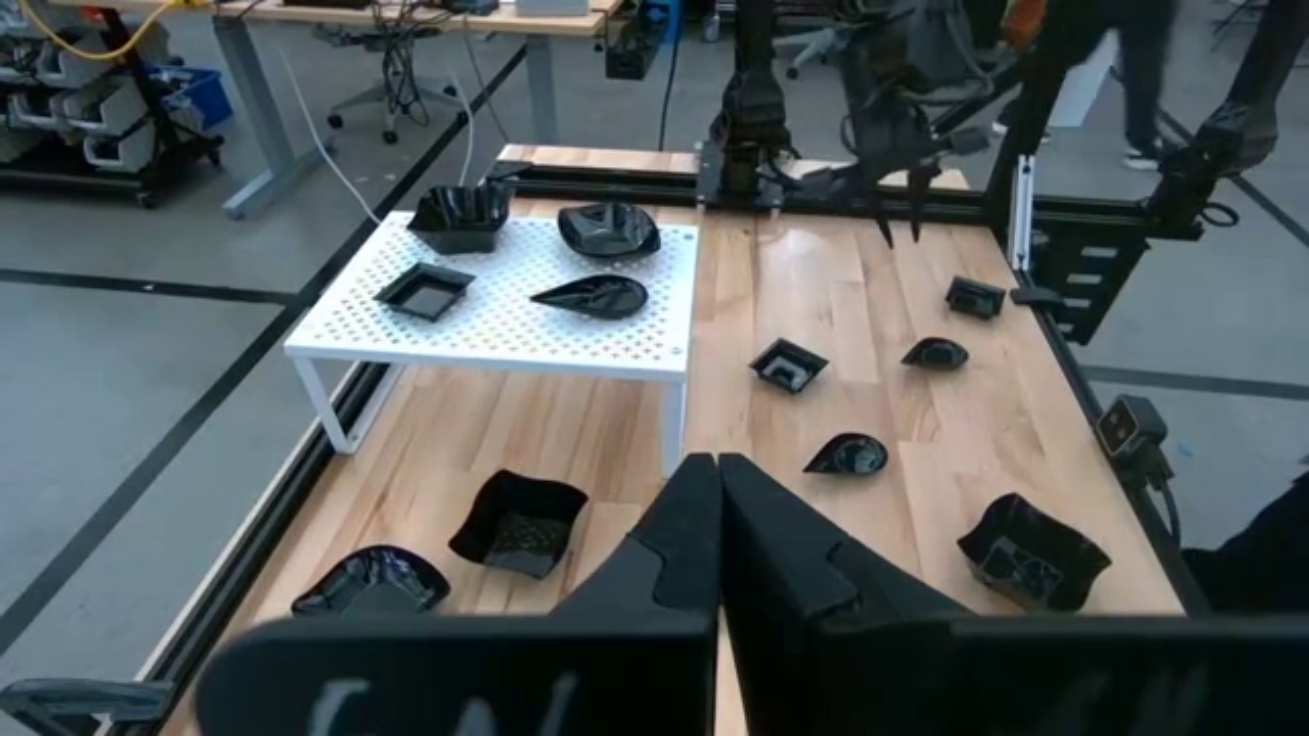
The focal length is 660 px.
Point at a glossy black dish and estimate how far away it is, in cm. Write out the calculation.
Location: (516, 532)
Edge pixels: (473, 503), (567, 543)
Span in pixels = sqrt((567 - 473)^2 + (543 - 503)^2) = 102 px
Actual span: about 8.3 cm
Depth = focal length * actual span / span in pixels = 660 * 8.3 / 102 = 53.7 cm
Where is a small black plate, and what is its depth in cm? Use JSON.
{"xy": [430, 287], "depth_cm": 55.5}
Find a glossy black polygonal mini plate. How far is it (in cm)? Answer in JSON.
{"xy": [1033, 559], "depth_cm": 50.7}
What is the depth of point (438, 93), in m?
3.35
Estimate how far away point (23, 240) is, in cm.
244.7
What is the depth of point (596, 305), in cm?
53.8
